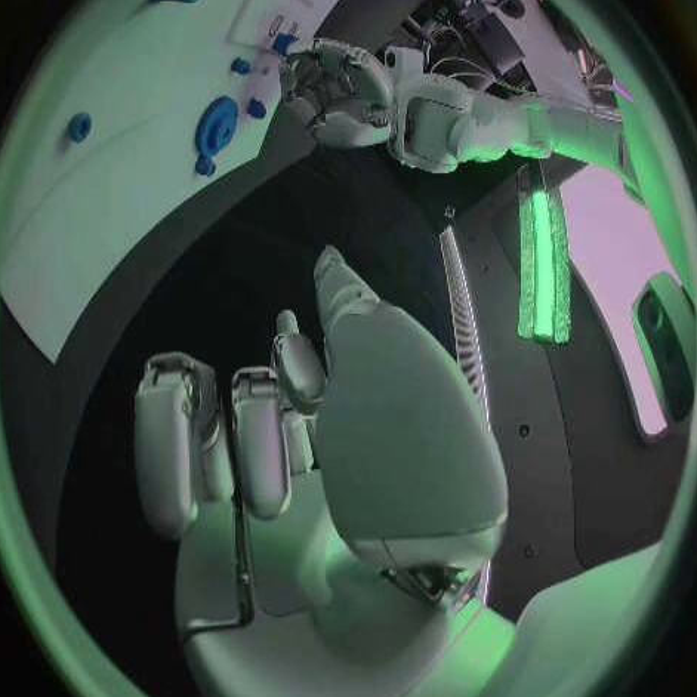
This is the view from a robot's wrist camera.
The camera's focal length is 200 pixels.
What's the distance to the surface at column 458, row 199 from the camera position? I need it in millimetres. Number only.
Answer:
2232
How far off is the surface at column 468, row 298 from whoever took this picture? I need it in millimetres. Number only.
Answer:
1758
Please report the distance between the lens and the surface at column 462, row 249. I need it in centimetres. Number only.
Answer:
207.5
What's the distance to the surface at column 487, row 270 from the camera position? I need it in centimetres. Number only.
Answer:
168.2
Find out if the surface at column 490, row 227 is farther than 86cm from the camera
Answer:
Yes
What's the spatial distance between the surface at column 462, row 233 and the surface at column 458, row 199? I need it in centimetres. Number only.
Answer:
46.8
